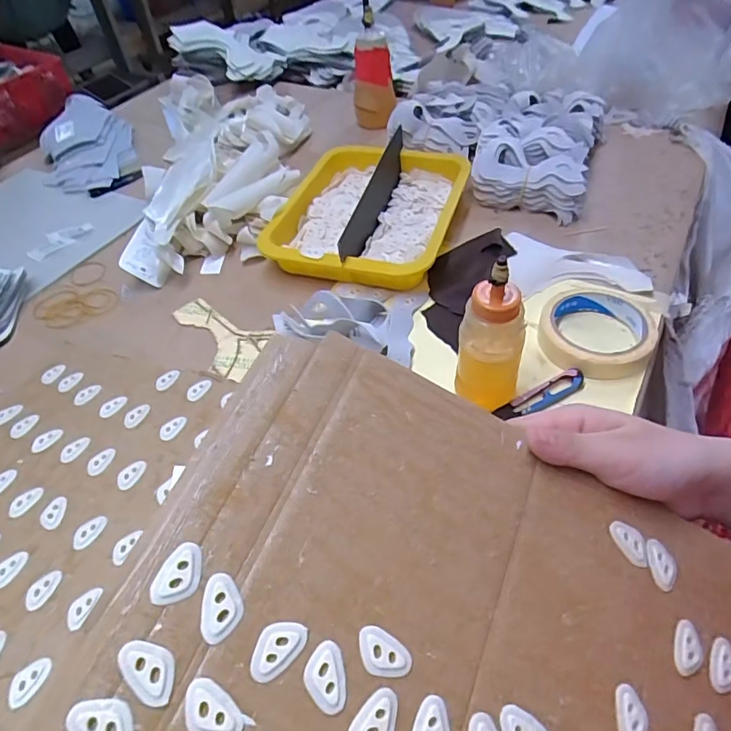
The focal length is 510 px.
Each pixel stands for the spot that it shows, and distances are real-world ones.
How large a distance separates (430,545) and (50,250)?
0.63 meters

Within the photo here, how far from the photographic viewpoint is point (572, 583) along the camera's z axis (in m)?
0.26

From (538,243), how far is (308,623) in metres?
0.47

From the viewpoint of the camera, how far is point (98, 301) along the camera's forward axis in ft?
1.89

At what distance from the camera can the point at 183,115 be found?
0.85 m

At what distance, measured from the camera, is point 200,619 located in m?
0.21

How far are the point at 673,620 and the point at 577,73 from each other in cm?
83.0

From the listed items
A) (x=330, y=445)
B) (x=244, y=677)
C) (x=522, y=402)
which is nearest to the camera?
(x=244, y=677)

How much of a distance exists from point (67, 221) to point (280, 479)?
637mm

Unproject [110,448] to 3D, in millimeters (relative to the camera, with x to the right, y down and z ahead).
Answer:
(-209, 68, 421)

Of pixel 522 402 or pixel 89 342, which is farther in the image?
pixel 89 342

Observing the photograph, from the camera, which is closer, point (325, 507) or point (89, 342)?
point (325, 507)

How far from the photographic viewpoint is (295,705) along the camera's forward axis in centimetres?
21.1

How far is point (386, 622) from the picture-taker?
233 mm

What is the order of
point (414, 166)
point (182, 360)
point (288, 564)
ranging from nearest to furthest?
point (288, 564) < point (182, 360) < point (414, 166)

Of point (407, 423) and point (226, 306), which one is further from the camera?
point (226, 306)

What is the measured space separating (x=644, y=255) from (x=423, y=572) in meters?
0.46

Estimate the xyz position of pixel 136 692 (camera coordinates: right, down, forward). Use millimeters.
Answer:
(-89, 126, 199)

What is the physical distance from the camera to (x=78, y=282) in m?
0.60

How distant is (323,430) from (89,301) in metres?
0.44

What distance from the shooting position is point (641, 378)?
0.44 meters

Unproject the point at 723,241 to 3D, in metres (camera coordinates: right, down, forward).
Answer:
(0.518, -0.179, 0.744)

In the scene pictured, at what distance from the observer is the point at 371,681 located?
0.22 metres
